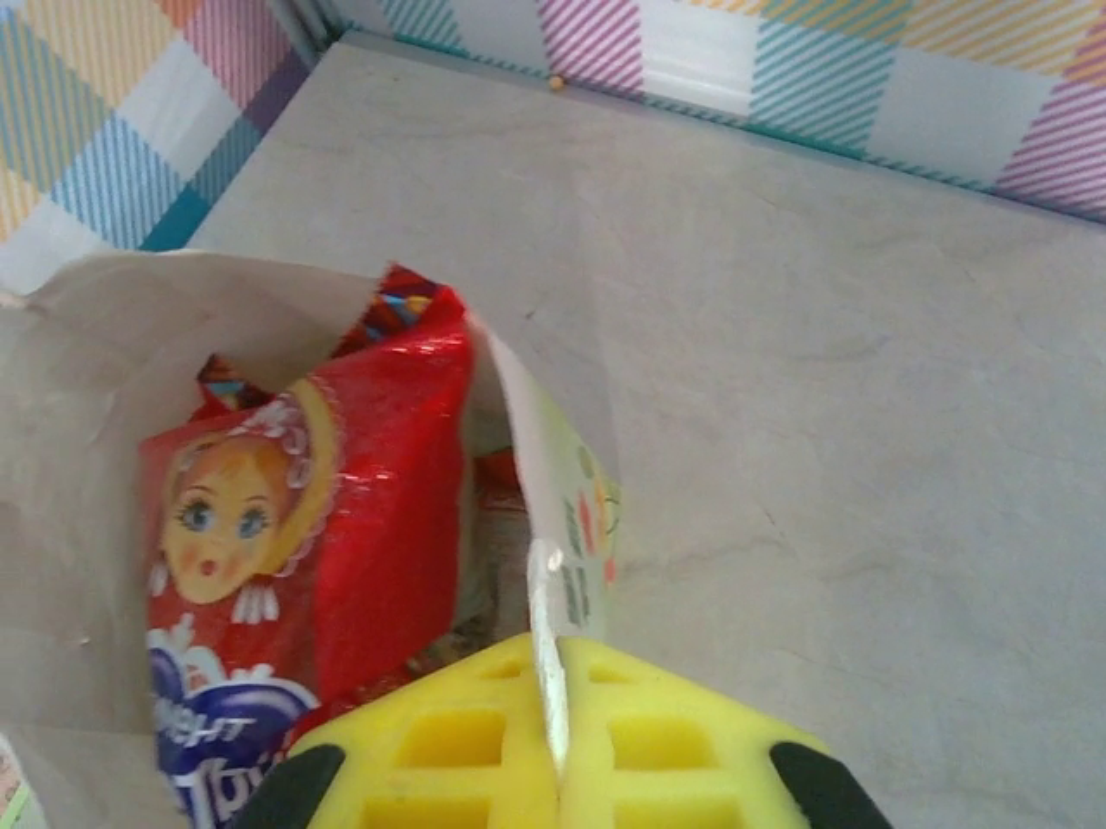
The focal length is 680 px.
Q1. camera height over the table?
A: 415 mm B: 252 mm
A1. A

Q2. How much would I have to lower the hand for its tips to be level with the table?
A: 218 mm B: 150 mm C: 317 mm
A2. C

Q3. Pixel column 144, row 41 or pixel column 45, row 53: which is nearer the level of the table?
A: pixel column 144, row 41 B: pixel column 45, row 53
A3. A

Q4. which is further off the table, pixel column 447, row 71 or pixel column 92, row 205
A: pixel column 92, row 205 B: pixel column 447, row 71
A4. A

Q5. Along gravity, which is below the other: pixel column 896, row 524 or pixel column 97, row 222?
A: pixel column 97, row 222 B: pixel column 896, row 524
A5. B

